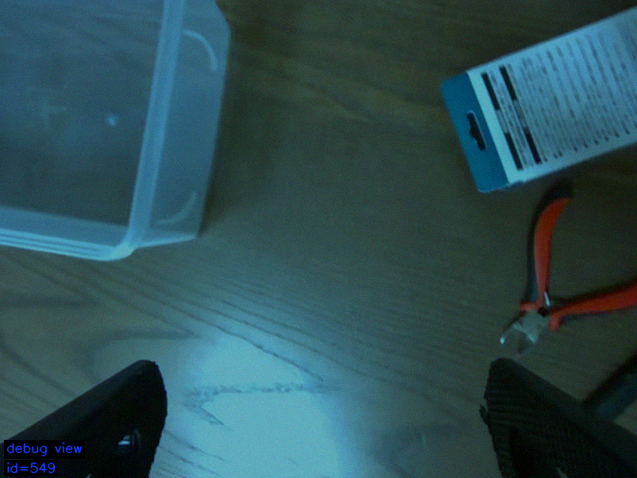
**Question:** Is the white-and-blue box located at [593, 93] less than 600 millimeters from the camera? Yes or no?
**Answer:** Yes

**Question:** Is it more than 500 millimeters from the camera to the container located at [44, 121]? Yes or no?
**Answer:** No

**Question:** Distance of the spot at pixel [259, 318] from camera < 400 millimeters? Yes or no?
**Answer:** Yes

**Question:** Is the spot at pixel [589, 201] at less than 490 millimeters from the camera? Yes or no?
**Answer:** Yes

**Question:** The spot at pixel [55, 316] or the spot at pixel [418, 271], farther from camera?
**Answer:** The spot at pixel [55, 316]

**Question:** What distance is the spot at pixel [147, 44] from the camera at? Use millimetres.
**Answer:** 322 millimeters

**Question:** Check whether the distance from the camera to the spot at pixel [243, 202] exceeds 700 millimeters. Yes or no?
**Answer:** No

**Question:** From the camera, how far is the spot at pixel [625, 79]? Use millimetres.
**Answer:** 248 millimeters

